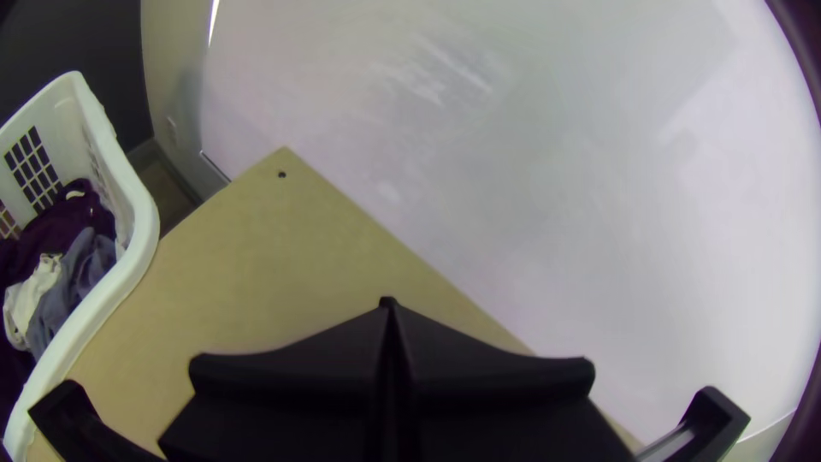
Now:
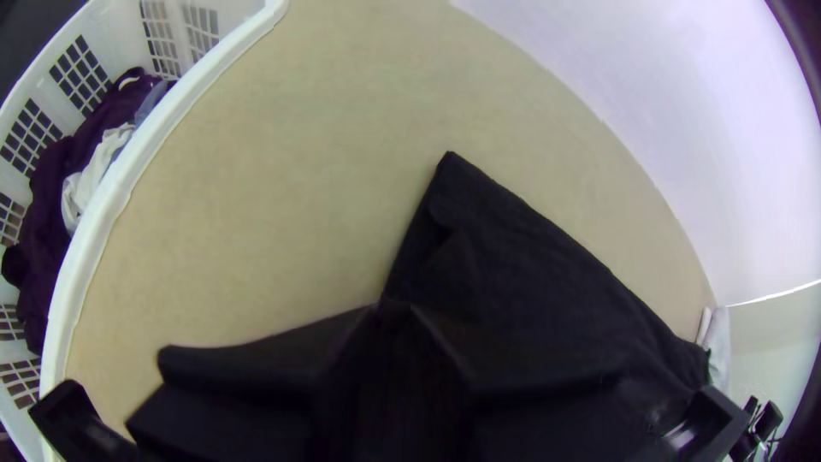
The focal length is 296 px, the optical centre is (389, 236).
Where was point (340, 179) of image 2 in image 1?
out of view
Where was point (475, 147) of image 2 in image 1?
out of view
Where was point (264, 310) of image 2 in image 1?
out of view
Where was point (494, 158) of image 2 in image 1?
out of view
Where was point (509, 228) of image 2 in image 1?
out of view
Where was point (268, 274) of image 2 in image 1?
out of view
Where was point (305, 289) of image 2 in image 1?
out of view
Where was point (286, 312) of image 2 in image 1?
out of view
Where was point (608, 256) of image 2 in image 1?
out of view
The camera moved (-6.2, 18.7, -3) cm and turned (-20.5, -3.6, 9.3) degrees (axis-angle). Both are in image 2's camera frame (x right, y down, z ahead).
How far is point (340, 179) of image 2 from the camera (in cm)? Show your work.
In image 1: out of view, so can't triangulate
Depth ≈ 18.1 cm
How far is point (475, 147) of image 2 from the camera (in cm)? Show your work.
In image 1: out of view, so can't triangulate
Depth ≈ 21.8 cm
